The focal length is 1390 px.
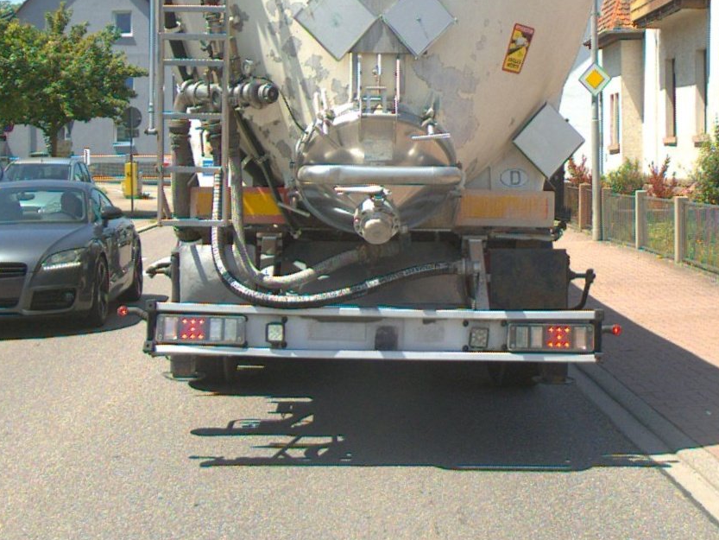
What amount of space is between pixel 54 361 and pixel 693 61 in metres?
21.1

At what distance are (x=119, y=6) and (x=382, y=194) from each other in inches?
2733

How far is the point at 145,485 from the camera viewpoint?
23.1 feet

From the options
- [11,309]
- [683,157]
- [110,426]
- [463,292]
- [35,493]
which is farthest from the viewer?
[683,157]

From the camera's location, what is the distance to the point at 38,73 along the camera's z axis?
31.9m

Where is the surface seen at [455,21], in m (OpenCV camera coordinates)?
(0.48, -1.18, 6.86)

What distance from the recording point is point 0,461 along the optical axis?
725 centimetres

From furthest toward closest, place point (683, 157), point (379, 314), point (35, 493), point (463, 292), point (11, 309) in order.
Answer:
point (683, 157) > point (11, 309) > point (463, 292) > point (379, 314) > point (35, 493)

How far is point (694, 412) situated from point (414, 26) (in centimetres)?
317

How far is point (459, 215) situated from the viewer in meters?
7.56

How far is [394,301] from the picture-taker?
7373mm

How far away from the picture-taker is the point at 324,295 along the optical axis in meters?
7.55

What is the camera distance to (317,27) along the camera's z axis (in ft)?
22.7

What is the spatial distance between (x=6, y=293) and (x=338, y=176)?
7.21 meters

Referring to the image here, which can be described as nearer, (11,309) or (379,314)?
(379,314)

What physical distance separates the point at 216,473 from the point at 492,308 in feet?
5.59

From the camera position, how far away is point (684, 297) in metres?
15.0

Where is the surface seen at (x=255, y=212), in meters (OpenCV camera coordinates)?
(-0.57, -0.30, 7.62)

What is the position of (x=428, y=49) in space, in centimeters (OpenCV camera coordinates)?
(35, -105, 691)

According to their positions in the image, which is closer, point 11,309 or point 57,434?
point 57,434

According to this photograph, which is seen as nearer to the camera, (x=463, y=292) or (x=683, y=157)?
(x=463, y=292)

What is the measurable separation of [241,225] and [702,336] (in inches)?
232

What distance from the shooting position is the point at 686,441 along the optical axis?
25.8ft
